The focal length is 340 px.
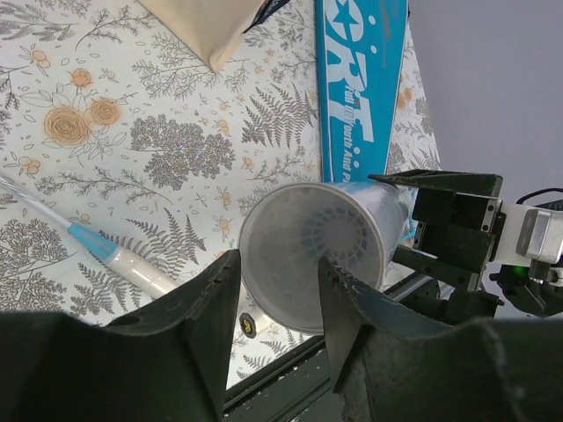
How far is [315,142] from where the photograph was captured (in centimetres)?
55.0

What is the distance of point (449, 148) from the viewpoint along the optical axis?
0.822 m

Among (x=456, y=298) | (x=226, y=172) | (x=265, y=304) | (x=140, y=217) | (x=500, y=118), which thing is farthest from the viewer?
(x=500, y=118)

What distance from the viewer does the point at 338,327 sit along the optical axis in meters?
0.094

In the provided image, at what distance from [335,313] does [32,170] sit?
1.121ft

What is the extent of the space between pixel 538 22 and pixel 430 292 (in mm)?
556

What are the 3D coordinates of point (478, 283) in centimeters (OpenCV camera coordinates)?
(18.9, 6.7, 32.7)

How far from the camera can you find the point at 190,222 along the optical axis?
41.0 cm

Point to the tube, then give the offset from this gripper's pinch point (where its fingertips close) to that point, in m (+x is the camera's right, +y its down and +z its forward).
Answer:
[290,220], offset (0.006, -0.016, 0.019)

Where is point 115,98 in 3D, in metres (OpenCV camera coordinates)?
(-0.183, -0.127, 0.372)

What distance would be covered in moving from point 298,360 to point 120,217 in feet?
1.010

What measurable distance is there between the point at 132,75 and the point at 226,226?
0.206 metres

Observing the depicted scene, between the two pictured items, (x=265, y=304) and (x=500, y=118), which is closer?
(x=265, y=304)

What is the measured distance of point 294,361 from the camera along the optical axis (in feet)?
1.580

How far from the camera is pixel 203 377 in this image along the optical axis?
7.7cm

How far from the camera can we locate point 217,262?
0.126 metres

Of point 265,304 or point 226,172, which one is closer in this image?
point 265,304

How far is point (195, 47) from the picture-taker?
430 mm
